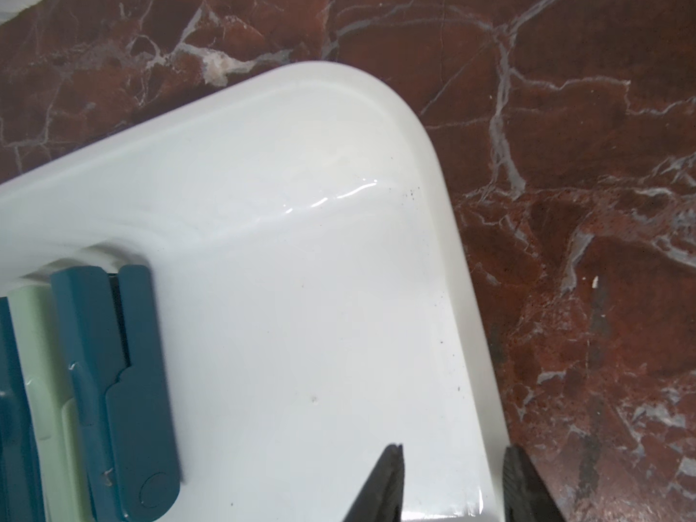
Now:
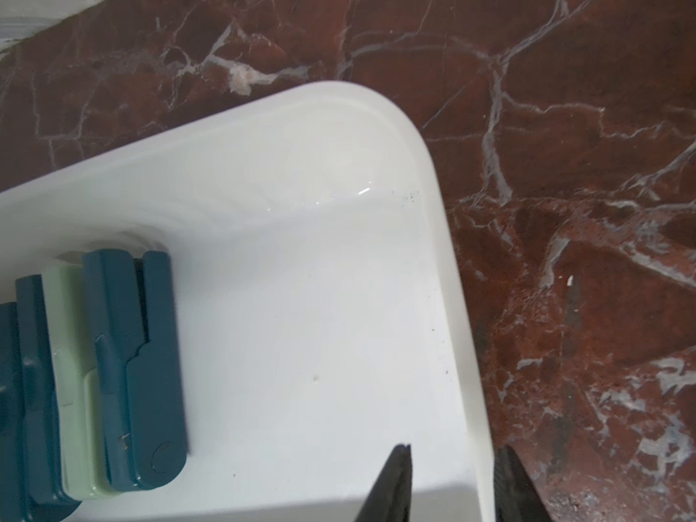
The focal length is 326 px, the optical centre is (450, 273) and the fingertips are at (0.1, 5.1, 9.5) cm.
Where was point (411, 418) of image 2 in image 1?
[419, 439]
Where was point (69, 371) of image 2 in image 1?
[45, 402]
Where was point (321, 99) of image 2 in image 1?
[302, 81]
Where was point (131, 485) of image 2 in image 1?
out of view
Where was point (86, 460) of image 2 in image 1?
[70, 497]
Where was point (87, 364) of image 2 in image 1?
[63, 394]
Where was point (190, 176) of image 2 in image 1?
[158, 181]
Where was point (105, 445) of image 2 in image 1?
[88, 481]
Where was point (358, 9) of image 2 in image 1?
out of view
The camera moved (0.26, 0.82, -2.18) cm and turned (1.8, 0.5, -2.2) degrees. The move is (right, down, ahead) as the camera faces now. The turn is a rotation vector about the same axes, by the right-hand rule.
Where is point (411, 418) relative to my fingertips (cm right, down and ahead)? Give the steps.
Same point in image 1: (419, 439)
Lens distortion: small
Corrected for the turn = (419, 439) rotated by (-1.8, -0.5, 2.2) degrees = (409, 451)
Parallax in y = 451 - 418 = 33 px
Pixels from centre = 451 - 273 = 178 px
Depth = (focal length * move down - pixels from centre * move ahead) / parallax = (326 * 0.82 - 178 * (-2.18)) / 33 = (267.32 - (-388.04)) / 33 = 655.36 / 33 = 19.9 cm
Right of the camera ≈ -2.4 cm
Down from the camera ≈ 8.2 cm
From the fingertips = (right, down, depth) - fingertips = (-2.4, 8.2, 19.9) - (0.1, 5.1, 9.5) = (-2.5, 3.1, 10.4) cm
Is that point where the fingertips would close? no
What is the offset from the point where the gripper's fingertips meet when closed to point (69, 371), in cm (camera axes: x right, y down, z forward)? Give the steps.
Same point in image 1: (45, 402)
Lens distortion: small
Corrected for the turn = (45, 402) rotated by (-1.8, -0.5, 2.2) degrees = (28, 399)
Parallax in x = 28 - 69 = -41 px
Pixels from centre = 28 - 450 = -422 px
Depth = (focal length * move right - pixels from centre * move ahead) / parallax = (326 * 0.26 - (-422) * (-2.18)) / (-41) = (84.76 - 919.96) / (-41) = -835.2 / (-41) = 20.4 cm
Right of the camera ≈ -24.0 cm
Down from the camera ≈ 5.8 cm
From the fingertips = (right, down, depth) - fingertips = (-24.0, 5.8, 20.4) - (0.1, 5.1, 9.5) = (-24.1, 0.7, 10.9) cm
Is that point where the fingertips would close? no
